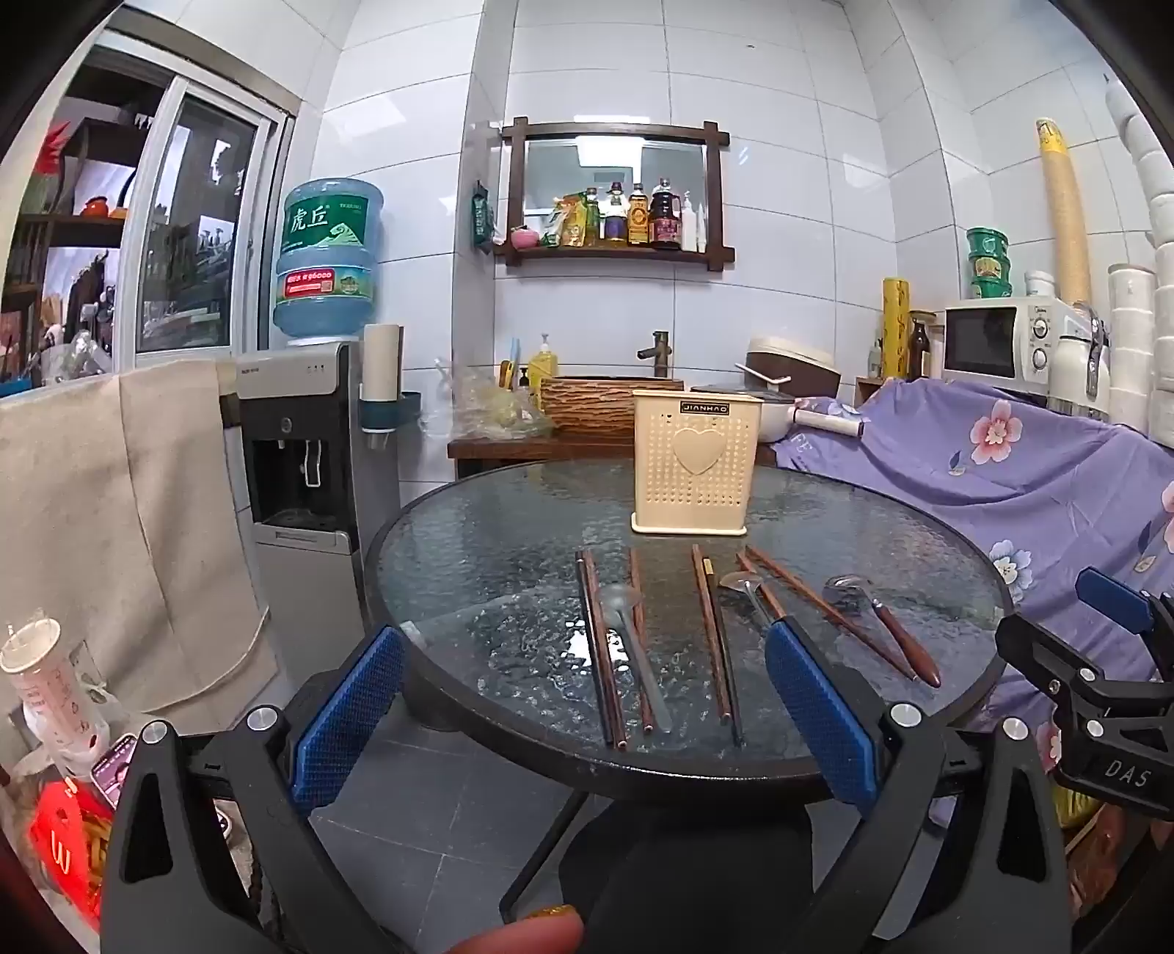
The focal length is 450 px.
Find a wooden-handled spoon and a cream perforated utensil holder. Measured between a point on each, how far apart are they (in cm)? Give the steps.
Wooden-handled spoon: pixel (891, 628), depth ≈ 27.4 cm
Cream perforated utensil holder: pixel (692, 463), depth ≈ 47.5 cm
Offset across the image ≈ 17.9 cm
Depth offset = 47.5 − 27.4 = 20.1 cm
Straight-line distance = √(offset across the image² + depth offset²) = √(17.9² + 20.1²) = 26.9 cm
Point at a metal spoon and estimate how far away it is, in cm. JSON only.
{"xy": [635, 645], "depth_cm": 29.2}
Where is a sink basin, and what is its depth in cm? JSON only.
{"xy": [608, 403], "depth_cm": 104.1}
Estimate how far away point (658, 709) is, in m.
0.23
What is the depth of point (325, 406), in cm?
81.1
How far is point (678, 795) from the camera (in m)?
0.18
